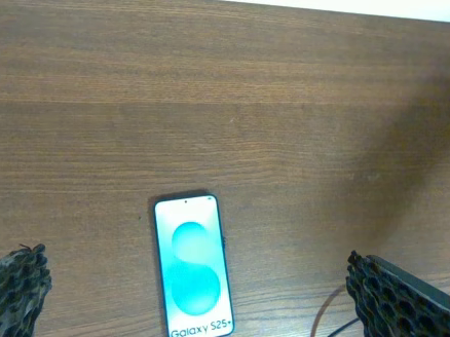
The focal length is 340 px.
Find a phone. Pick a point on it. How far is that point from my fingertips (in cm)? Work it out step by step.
Where the fingertips would meet: pixel (201, 270), depth ≈ 9.5 cm
Phone: pixel (189, 233), depth ≈ 38.1 cm
Ahead = object depth - fingertip depth = 38.1 - 9.5 = 28.6 cm
Right of the fingertips ≈ -1.7 cm
Down from the fingertips ≈ 5.9 cm
Distance = sqrt(ahead^2 + right^2 + down^2) = sqrt(28.6^2 + (-1.7)^2 + 5.9^2) = 29.3 cm
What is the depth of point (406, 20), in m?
0.535
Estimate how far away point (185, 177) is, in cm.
40.1
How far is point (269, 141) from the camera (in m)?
0.437
